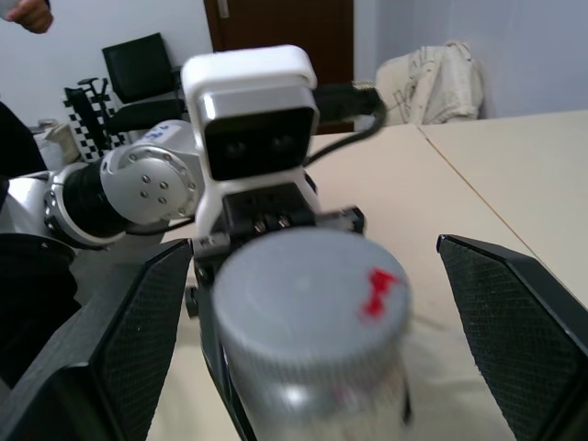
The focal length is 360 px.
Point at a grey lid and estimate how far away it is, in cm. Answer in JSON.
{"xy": [290, 294], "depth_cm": 8.0}
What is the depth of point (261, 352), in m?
0.071
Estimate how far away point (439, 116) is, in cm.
110.2
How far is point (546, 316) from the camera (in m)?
0.062
